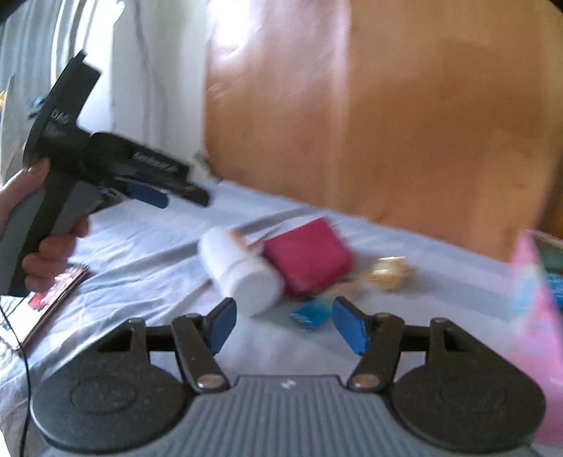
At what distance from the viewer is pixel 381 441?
37mm

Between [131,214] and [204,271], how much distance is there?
0.879 feet

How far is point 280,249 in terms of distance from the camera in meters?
0.248

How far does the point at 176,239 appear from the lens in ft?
1.126

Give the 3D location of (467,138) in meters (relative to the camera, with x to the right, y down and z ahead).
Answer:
(0.266, -0.156, 0.301)

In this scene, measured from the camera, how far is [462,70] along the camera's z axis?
0.251 metres

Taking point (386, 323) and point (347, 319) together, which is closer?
point (386, 323)

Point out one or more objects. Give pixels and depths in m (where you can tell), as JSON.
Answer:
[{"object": "blue wrapper", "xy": [310, 313], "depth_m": 0.214}, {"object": "phone", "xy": [46, 302]}, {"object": "magenta box", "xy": [310, 258], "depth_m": 0.257}, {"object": "small gold figurine", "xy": [389, 269], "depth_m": 0.249}, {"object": "blue striped cloth", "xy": [148, 246], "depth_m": 0.323}, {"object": "white bottle", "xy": [243, 272], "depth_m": 0.206}]

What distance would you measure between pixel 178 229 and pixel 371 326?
0.350 m

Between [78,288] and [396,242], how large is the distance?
42.9cm

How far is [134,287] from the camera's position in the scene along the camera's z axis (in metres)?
0.247

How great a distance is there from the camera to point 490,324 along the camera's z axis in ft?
0.664

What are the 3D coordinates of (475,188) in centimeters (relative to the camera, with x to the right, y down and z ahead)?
(29.2, -8.6, 32.9)

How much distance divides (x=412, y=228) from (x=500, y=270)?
0.171 m

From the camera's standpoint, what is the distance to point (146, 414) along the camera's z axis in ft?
0.132

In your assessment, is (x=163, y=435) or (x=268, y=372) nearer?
(x=163, y=435)

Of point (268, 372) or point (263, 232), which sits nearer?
point (268, 372)

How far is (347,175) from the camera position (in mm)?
431
